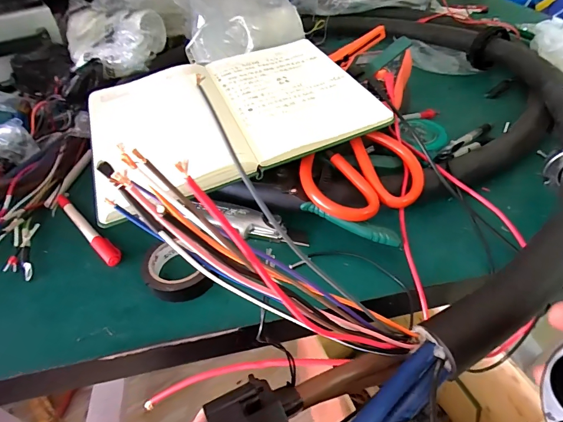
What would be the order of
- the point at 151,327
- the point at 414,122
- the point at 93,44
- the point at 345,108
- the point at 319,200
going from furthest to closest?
the point at 93,44 → the point at 414,122 → the point at 345,108 → the point at 319,200 → the point at 151,327

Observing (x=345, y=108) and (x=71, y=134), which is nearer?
(x=345, y=108)

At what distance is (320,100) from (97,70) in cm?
36.3

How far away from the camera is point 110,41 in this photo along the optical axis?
56.5 centimetres

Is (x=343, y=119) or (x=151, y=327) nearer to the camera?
(x=151, y=327)

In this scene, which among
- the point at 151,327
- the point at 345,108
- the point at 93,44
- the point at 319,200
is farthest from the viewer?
the point at 93,44

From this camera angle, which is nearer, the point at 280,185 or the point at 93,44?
the point at 280,185

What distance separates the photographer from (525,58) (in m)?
0.486

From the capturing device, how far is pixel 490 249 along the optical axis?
0.315 m

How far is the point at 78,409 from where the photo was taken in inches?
39.68

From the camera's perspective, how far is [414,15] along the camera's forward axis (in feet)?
2.463

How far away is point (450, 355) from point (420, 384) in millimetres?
22

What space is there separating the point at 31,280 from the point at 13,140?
201 millimetres

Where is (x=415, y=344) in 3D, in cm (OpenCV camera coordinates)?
(7.1, 7.1, 19.5)

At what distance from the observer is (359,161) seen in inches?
14.14

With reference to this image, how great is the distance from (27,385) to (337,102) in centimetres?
36.9

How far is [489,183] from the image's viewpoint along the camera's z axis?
1.294ft

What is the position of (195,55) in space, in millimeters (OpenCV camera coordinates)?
(-136, -247, 579)

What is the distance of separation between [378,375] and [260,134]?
0.239 m

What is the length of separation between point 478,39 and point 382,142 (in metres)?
0.321

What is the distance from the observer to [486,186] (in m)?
0.393

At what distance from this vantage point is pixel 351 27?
2.488 feet

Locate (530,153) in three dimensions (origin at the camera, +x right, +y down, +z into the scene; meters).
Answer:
(0.272, -0.063, 0.400)
